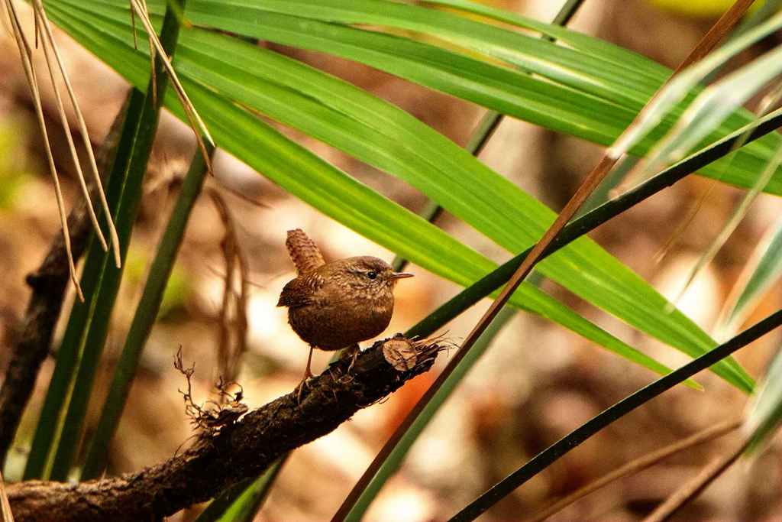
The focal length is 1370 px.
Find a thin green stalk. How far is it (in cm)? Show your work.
Position in the image: (144, 316)
Edges: (88, 478), (208, 144)
Span in pixels = sqrt((208 - 88)**2 + (478 - 144)**2) = 355 px
Actual span ~ 20.9 cm
Distance = focal length * actual span / span in pixels = 1370 * 20.9 / 355 = 80.7 cm
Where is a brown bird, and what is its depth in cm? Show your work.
Position in the image: (336, 297)
Edges: (295, 279), (389, 321)
Span in pixels = sqrt((389 - 295)**2 + (321 - 279)**2) = 103 px
Actual span ~ 6.5 cm
Distance = focal length * actual span / span in pixels = 1370 * 6.5 / 103 = 86.5 cm
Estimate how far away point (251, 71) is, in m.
0.72
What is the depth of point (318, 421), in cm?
68.8
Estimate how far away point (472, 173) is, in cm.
72.8
